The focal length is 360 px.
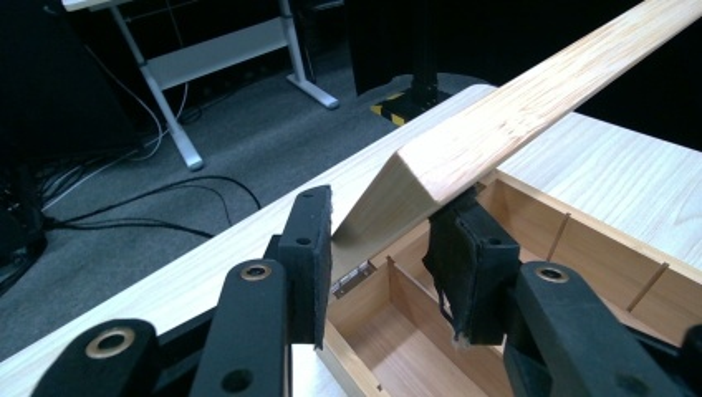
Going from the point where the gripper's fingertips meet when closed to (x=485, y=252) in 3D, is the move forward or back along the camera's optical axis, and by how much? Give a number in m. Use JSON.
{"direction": "back", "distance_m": 0.039}

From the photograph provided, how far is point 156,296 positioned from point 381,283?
0.249m

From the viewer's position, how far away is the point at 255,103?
218.0 cm

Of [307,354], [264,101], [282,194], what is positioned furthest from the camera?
[264,101]

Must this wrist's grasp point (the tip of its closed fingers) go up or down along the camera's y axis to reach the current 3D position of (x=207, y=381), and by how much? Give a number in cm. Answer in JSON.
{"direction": "down", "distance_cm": 1.7}

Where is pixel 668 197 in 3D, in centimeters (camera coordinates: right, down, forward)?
(35.0, -0.1, 39.3)

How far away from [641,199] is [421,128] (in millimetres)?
289

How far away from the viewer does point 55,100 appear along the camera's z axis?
1515mm

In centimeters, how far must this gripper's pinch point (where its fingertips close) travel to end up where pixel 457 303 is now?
3.6

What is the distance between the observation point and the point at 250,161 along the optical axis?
1.724 metres

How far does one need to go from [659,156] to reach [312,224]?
534mm

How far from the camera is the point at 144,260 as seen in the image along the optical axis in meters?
1.318

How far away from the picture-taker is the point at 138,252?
1355 mm

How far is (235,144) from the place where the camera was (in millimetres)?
1855

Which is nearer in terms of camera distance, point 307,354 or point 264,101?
point 307,354

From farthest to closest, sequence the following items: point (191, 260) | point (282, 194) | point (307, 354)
point (282, 194)
point (191, 260)
point (307, 354)

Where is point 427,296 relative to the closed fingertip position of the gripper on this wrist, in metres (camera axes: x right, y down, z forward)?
(0.048, 0.066, 0.155)

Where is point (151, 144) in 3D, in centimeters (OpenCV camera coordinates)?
(-107.4, -29.2, 192.3)

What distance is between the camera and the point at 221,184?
1619 mm

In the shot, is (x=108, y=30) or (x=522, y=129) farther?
(x=108, y=30)

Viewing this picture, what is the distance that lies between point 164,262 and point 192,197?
1.164 feet

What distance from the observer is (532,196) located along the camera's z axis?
31.5cm

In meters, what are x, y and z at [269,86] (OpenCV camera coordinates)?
(-0.534, -0.729, 2.333)

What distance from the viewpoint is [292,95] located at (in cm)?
220.0

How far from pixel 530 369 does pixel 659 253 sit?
0.887ft

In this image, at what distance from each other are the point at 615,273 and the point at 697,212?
0.598 feet

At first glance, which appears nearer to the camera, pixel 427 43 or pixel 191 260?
pixel 191 260
